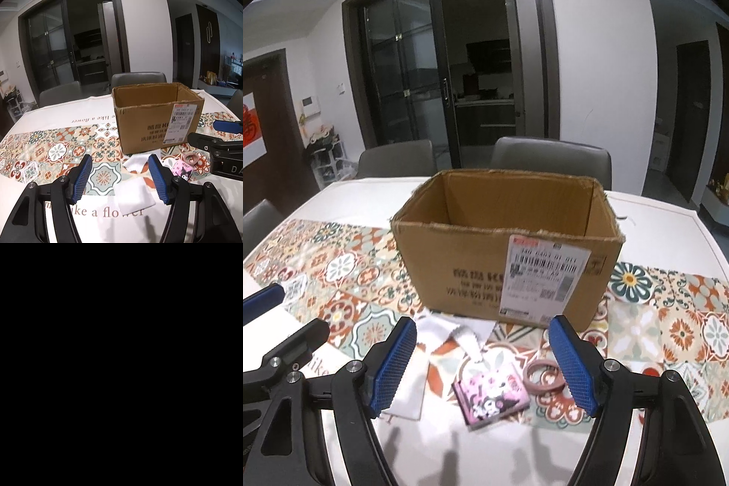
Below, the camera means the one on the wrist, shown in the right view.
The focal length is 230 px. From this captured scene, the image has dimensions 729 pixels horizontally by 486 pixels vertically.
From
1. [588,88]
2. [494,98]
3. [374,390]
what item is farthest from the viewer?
[494,98]

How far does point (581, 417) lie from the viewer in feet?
0.610

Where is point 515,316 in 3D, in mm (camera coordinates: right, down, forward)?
(38, 91, 277)

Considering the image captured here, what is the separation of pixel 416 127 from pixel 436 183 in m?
1.614

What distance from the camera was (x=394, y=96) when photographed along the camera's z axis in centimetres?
148.4

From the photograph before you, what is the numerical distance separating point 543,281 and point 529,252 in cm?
4.2

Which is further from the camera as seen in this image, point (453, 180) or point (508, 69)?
point (508, 69)

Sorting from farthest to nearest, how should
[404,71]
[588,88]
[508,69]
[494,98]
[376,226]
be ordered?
[494,98], [508,69], [404,71], [588,88], [376,226]

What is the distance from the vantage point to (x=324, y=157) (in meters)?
1.629

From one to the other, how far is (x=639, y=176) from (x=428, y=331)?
151.5cm

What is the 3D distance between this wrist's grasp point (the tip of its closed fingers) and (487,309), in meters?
0.158

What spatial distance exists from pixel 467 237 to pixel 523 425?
21.1 centimetres

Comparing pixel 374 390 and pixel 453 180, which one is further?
pixel 453 180

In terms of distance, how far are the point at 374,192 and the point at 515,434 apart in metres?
0.771

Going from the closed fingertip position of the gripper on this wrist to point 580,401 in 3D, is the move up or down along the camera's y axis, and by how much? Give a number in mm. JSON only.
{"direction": "down", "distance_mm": 18}

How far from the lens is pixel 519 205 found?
34.2 centimetres

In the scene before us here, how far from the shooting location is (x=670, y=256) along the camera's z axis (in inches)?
14.36

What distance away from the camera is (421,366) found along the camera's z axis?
25.5 cm

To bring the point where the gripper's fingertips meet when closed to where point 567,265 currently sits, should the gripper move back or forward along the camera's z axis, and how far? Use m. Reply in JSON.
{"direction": "forward", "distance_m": 0.080}

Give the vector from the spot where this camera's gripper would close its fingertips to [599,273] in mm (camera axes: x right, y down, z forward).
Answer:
(111, -17, 76)

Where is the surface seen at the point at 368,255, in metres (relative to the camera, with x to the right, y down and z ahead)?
(-0.248, 0.025, 0.440)

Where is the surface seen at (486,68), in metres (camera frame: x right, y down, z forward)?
(0.011, -2.712, 2.824)

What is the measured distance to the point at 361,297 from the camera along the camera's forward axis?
13.91 inches

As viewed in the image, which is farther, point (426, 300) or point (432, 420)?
point (426, 300)

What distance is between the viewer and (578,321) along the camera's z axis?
0.844ft

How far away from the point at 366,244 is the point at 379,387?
0.471m

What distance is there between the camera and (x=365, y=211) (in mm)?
605
